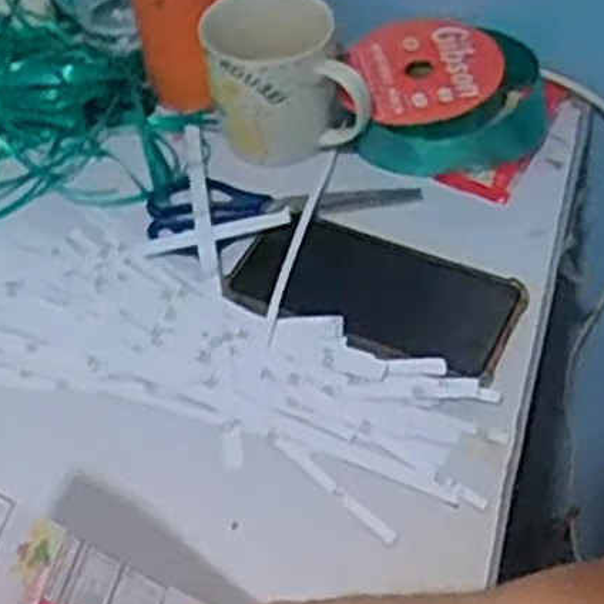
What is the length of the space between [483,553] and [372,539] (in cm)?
5.6

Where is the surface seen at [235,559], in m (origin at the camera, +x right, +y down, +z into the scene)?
(-0.033, 0.129, 0.520)

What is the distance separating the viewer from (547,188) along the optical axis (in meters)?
0.68

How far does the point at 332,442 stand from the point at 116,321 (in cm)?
15.4

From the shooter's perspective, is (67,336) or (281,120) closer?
(67,336)

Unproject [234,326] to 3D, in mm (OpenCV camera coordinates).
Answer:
(-39, 15, 605)

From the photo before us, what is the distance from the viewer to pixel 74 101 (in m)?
0.73

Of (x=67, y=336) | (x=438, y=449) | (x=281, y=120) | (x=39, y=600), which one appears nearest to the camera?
(x=39, y=600)

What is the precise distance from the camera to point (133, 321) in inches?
24.15

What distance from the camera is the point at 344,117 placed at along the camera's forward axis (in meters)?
0.68

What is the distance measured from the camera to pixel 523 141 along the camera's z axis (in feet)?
2.30

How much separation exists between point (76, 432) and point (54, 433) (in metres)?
0.01

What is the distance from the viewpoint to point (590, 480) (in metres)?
1.07

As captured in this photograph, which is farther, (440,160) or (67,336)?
(440,160)

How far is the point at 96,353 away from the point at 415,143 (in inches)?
9.72

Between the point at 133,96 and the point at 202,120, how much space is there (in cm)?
5.2

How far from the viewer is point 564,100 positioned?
720mm

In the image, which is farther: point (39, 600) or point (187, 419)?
point (187, 419)

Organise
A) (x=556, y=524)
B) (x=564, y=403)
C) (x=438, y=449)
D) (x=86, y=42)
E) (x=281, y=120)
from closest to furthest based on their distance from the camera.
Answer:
(x=438, y=449), (x=281, y=120), (x=86, y=42), (x=564, y=403), (x=556, y=524)

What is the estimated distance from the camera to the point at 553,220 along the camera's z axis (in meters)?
0.65

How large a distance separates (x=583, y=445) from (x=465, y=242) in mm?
482

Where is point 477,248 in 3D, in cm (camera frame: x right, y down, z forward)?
(10.9, -3.3, 63.7)

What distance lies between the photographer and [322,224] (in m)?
0.65
